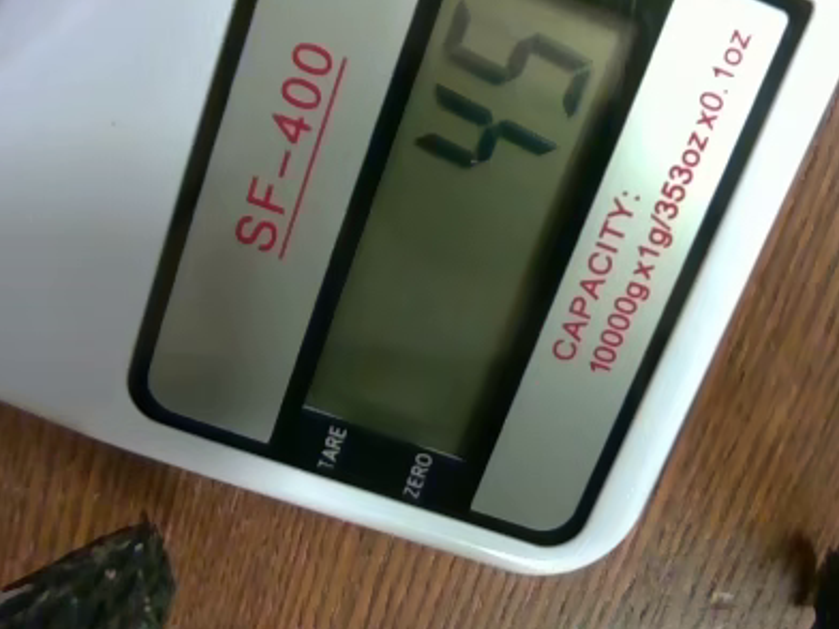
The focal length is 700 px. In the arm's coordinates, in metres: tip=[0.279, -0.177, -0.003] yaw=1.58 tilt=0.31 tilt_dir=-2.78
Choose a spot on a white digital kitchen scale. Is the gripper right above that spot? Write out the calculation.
White digital kitchen scale: pixel (302, 204)
Spot straight below the gripper: (505, 548)
Error right in the picture ≈ -0.021 m
Error up in the picture ≈ 0.049 m
Picture right, in the arm's axes = (cos(yaw), sin(yaw)) = (cos(1.58), sin(1.58)) = (-0.009, 1.000)
Picture up, in the arm's axes = (-sin(yaw), cos(yaw)) = (-1.000, -0.009)
Move = error right × picture right + error up × picture up = -0.021 × (-0.009, 1.000) + 0.049 × (-1.000, -0.009) = (-0.049, -0.021) m
New position = tip + move = (0.279, -0.177) + (-0.049, -0.021) = (0.230, -0.198) m
Length of the move = √((-0.049)² + (-0.021)²) = 0.053 m
Lined up (within 0.02 m)? 0.053 ≥ 0.02, so no
